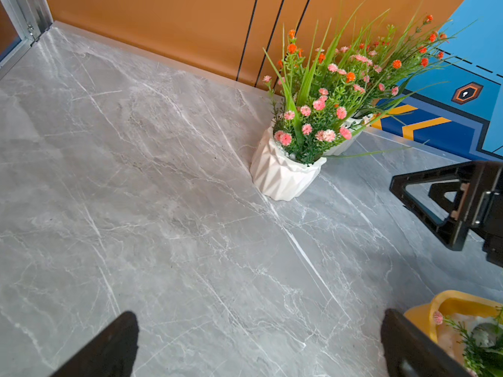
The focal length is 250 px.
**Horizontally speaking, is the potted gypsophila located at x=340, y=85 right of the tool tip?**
yes

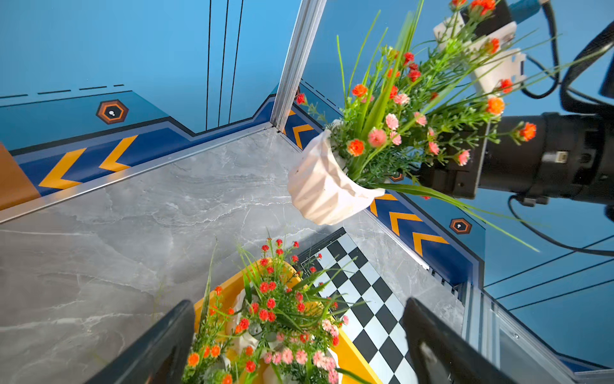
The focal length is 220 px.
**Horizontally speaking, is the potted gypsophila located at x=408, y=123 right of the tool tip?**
yes

